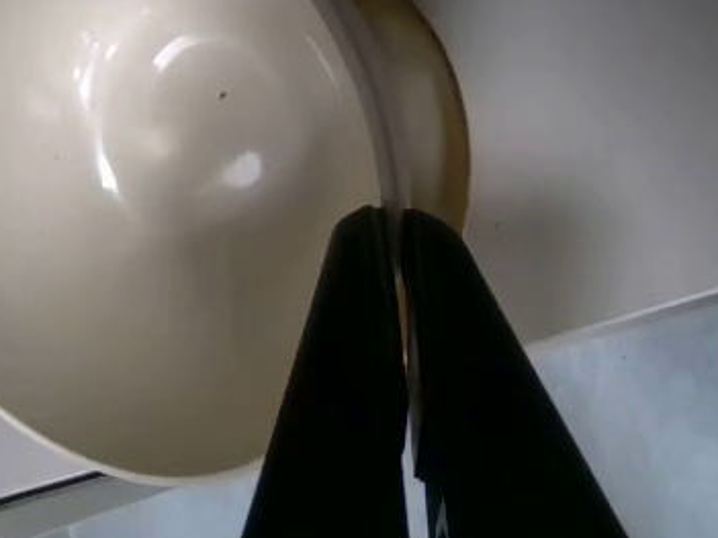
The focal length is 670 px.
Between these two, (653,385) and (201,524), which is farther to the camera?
(201,524)

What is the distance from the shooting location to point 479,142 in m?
0.22

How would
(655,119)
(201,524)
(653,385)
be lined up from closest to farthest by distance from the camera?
(655,119)
(653,385)
(201,524)

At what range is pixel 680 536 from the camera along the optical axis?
55.0 centimetres

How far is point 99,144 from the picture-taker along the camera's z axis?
0.22 m

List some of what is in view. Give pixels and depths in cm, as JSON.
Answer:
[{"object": "bowl", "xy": [103, 148], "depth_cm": 21.8}]

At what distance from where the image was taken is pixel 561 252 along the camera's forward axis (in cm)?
20.2

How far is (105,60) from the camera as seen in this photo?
8.03 inches

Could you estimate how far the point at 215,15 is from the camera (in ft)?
0.63

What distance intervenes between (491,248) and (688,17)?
0.282ft

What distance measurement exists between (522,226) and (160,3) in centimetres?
12.7

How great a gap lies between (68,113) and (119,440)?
103 millimetres

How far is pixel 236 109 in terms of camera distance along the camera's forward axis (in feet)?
0.68

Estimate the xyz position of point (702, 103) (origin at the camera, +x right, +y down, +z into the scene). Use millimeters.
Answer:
(95, -46, 186)

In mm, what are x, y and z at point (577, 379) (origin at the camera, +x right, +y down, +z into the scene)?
(191, 96, 592)

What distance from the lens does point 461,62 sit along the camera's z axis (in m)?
0.22

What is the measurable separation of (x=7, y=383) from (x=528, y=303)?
160mm

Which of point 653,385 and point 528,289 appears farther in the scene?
point 653,385
